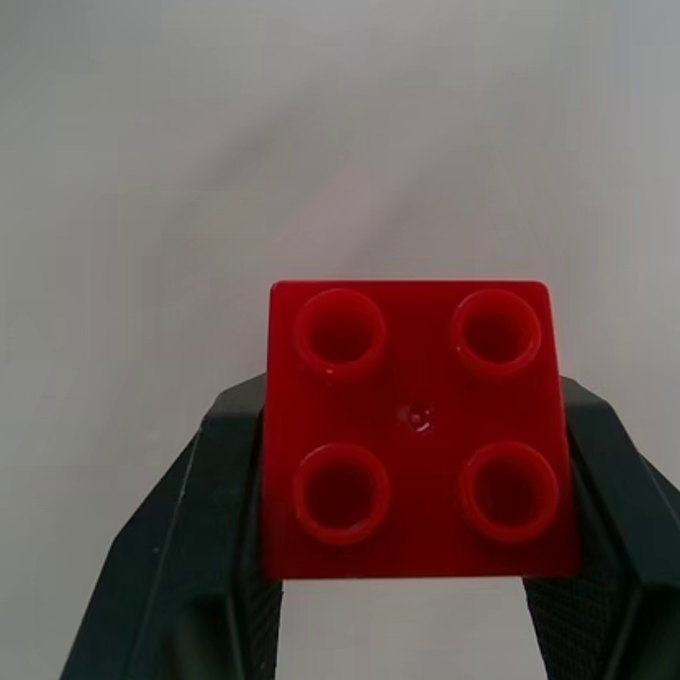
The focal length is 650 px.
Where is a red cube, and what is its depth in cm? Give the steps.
Position in the image: (415, 441)
Edge pixels: (264, 430), (564, 430)
Apparent size = 564 - 264 = 300 px
Actual size ≈ 3.2 cm
Distance from the camera = focal length · actual size / apparent size = 650 · 3.2 / 300 = 6.9 cm
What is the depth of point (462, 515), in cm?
6.6
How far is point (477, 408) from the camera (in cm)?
7.0
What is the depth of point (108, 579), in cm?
5.9
